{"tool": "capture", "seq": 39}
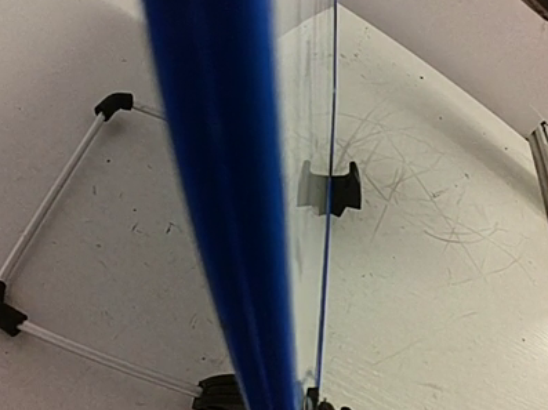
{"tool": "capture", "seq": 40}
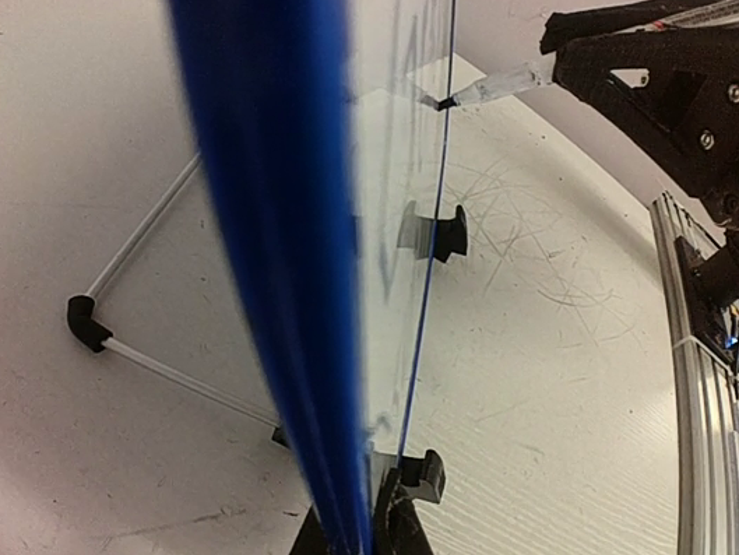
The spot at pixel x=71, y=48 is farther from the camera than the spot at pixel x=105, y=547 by 5.4 inches.
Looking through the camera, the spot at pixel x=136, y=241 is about 8.4 inches away.
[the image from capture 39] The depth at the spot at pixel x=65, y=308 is 7.3 inches.
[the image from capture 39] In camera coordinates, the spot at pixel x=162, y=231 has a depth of 9.4 inches.
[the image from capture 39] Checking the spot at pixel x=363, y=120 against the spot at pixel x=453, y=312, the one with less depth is the spot at pixel x=453, y=312.
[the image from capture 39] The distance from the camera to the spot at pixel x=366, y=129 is 16.3 inches.
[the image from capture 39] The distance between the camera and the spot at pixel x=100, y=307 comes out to 7.7 inches.
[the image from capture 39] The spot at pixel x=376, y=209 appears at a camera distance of 13.5 inches.
